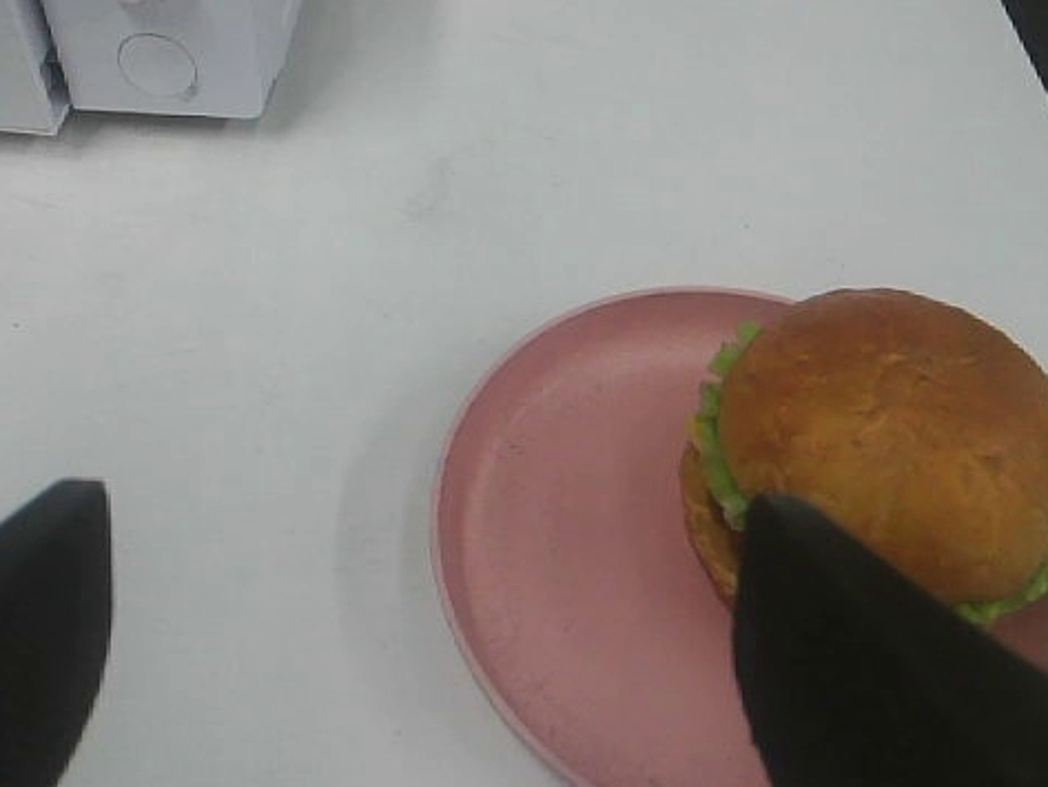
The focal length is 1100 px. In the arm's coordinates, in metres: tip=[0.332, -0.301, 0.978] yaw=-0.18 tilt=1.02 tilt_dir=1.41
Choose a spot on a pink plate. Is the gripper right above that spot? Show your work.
Pink plate: pixel (559, 561)
Where the gripper would land: below the picture
Gap right in the picture ≈ 0.040 m
Gap up in the picture ≈ 0.105 m
Picture right, in the arm's axes = (cos(yaw), sin(yaw)) = (cos(-0.18), sin(-0.18)) = (0.984, -0.179)
Picture up, in the arm's axes = (-sin(yaw), cos(yaw)) = (0.179, 0.984)
Move = gap right × picture right + gap up × picture up = 0.040 × (0.984, -0.179) + 0.105 × (0.179, 0.984) = (0.058, 0.096) m
Target = tip + move = (0.332, -0.301) + (0.058, 0.096) = (0.390, -0.205) m
Distance to move = √(0.058² + 0.096²) = 0.112 m
Lined up (within 0.02 m)? 0.112 ≥ 0.02, so no
